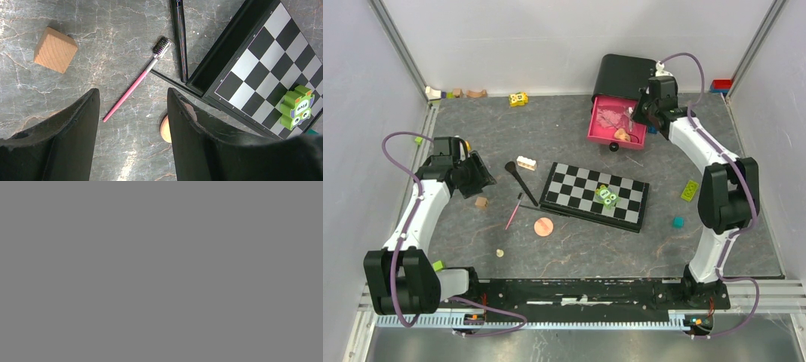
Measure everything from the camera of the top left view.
**Please work out how wide the wooden cube at <55, 49> is.**
Somewhere near 1.3in.

**Which one is farther, camera-wise: the green toy block at <295, 106> or the thin dark pencil at <170, 81>?**
Farther: the green toy block

**Need depth of the black long-handled brush at <176, 14> from the camera.**
About 9.9in from the camera.

